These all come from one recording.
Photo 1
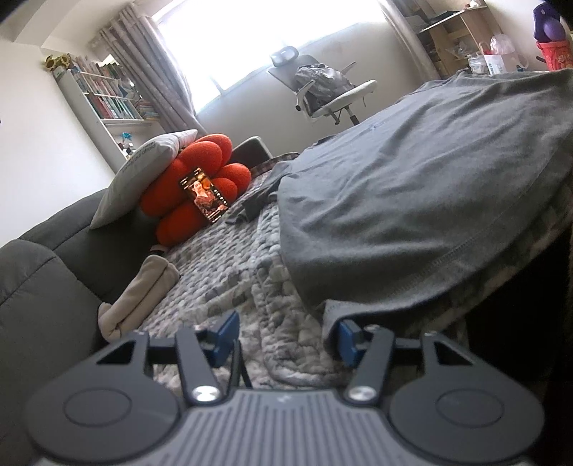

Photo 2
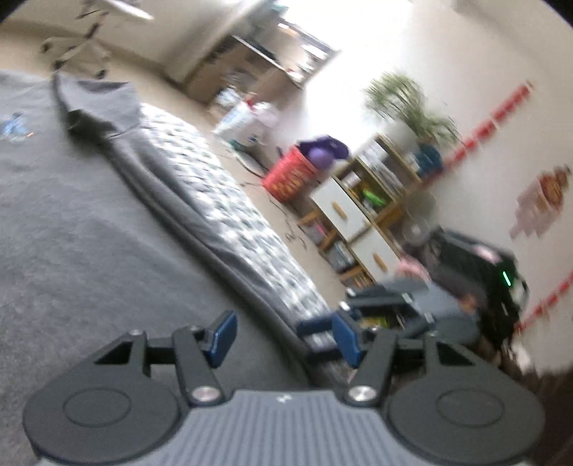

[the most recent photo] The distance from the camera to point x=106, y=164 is 20.9 centimetres.
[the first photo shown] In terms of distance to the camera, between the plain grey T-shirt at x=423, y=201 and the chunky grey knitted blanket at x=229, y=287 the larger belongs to the chunky grey knitted blanket.
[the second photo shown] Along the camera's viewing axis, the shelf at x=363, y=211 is 162.8 centimetres out.
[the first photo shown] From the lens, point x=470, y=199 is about 15.9 centimetres away.
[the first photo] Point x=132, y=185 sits 72.4 centimetres from the camera.
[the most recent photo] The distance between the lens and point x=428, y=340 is 8.6 centimetres.
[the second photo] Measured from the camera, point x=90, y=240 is 15.6 centimetres away.
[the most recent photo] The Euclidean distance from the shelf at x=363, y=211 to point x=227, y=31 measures 203.3 centimetres.
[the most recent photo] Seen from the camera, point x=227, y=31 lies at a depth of 176.8 centimetres.
